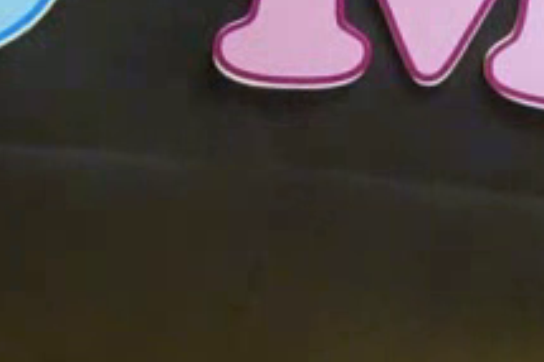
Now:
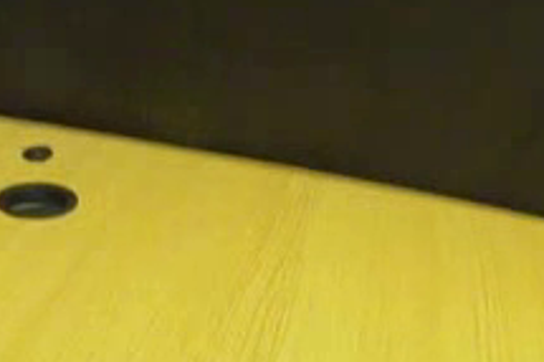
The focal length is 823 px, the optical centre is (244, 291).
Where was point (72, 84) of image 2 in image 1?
out of view
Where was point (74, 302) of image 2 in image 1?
out of view
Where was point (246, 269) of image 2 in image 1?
out of view
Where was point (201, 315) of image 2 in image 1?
out of view
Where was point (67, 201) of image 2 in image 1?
out of view
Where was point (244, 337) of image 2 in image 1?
out of view
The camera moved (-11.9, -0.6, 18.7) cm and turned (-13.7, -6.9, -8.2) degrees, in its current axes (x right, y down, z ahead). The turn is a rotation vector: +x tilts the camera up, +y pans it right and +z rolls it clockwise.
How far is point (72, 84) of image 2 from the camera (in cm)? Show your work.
Same point in image 1: out of view, so can't triangulate
Estimated depth: about 56.0 cm
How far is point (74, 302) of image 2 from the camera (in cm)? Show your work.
Same point in image 1: out of view, so can't triangulate
Estimated depth: about 41.3 cm
